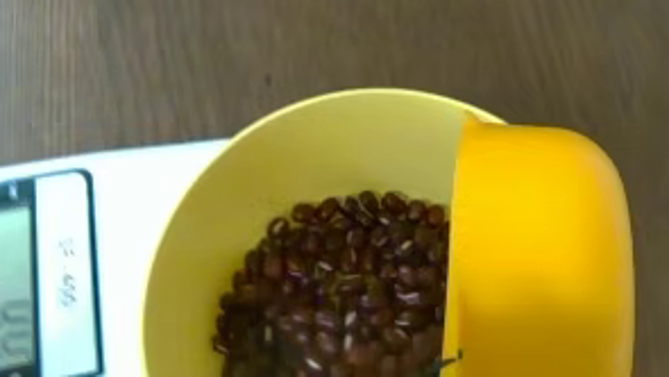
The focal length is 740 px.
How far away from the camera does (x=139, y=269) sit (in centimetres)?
24.3

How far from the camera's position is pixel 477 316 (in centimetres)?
11.1

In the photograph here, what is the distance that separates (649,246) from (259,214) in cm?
16.4

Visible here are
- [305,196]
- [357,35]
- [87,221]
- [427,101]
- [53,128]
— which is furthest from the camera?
[357,35]

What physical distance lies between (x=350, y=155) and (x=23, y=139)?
13.1cm

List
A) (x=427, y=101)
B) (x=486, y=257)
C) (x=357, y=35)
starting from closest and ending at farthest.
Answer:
(x=486, y=257) < (x=427, y=101) < (x=357, y=35)

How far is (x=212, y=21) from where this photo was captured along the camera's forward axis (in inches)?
12.20

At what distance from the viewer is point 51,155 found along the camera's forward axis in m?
0.281

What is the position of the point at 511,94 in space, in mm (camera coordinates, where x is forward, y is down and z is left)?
(308, -40, -76)

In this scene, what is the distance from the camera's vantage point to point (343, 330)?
21.0 cm

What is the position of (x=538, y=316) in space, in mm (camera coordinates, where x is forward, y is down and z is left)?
(112, 20, -32)

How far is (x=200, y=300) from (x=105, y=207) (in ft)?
0.216

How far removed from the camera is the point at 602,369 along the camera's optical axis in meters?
0.116

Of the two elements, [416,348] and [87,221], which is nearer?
[416,348]

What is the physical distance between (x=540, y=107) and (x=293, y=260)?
14.2 cm

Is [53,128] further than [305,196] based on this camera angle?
Yes

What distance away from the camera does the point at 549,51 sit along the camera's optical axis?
0.318 metres

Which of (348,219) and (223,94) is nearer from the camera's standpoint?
(348,219)

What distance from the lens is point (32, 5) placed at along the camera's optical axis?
306mm

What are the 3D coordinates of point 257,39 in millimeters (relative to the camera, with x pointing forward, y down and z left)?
(308, -61, 30)

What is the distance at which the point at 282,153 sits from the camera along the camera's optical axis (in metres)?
0.207

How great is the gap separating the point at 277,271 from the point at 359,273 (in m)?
0.024

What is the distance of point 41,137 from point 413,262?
147 millimetres
